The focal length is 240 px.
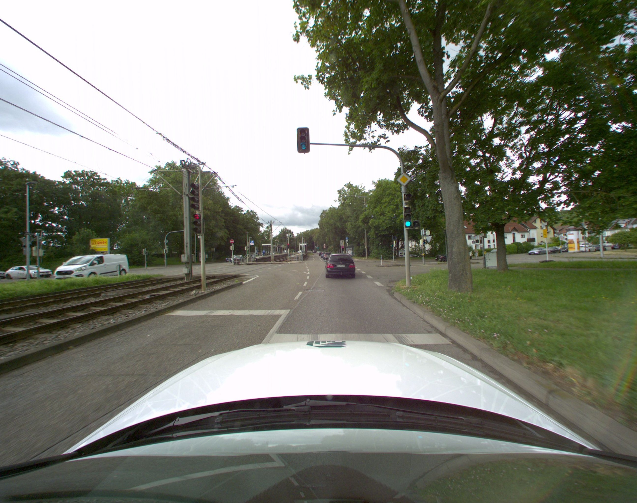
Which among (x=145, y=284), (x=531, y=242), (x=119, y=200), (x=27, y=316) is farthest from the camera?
(x=531, y=242)

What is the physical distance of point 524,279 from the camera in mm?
8738

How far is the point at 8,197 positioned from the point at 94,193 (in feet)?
44.4

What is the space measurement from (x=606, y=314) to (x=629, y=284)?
17.4 ft

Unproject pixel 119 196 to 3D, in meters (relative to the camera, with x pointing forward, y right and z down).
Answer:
(50.13, -42.89, -11.19)

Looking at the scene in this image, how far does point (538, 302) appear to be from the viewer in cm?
543

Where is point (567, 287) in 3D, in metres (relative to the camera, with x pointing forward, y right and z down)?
(7.16, 7.34, 1.10)

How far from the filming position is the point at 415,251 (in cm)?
6004

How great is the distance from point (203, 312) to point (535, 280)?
11.0 m

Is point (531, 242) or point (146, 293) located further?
point (531, 242)

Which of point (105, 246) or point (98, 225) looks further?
point (98, 225)

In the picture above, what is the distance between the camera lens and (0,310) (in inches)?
313

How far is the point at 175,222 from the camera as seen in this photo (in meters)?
49.6

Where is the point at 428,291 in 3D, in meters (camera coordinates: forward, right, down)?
(6.94, 3.08, 1.19)

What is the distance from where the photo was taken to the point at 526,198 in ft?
31.5

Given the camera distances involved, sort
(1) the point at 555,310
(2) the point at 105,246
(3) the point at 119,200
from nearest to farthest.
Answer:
(1) the point at 555,310 < (2) the point at 105,246 < (3) the point at 119,200

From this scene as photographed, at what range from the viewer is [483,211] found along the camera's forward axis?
32.5 ft

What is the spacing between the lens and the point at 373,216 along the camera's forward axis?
3899cm

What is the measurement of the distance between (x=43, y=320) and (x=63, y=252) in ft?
160

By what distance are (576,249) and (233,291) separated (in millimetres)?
56847

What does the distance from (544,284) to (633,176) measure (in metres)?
4.77

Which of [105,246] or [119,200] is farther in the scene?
[119,200]

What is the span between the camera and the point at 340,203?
61.8m
